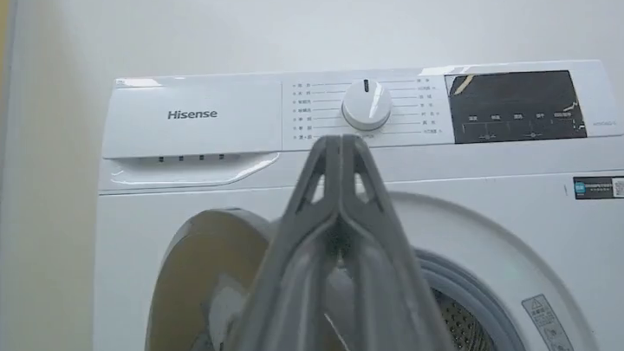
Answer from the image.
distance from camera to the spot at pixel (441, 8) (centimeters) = 91.8
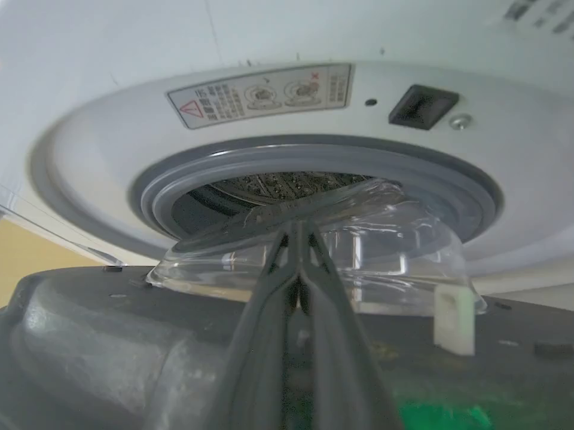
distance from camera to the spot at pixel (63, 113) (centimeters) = 11.7
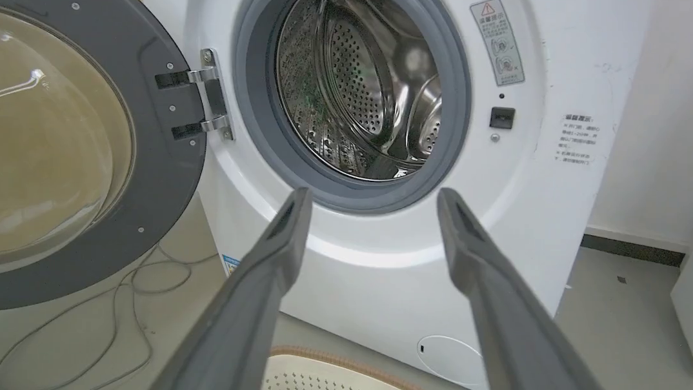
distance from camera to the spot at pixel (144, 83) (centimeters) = 42.0
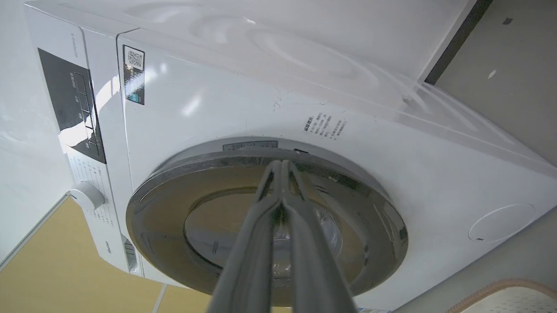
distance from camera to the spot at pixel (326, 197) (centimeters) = 30.6
